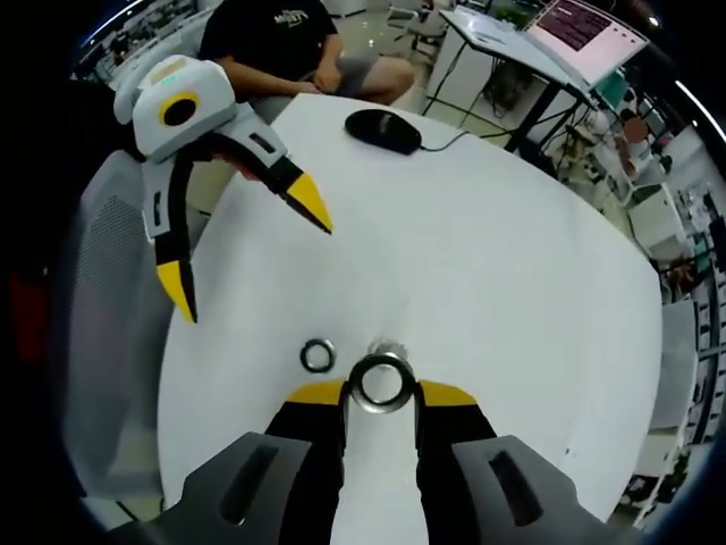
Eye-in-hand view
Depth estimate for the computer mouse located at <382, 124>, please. It's about 278 mm away.
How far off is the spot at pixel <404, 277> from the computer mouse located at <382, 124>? I get 209 mm.
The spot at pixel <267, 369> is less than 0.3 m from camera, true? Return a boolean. True
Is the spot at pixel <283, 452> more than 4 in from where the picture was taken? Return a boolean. False
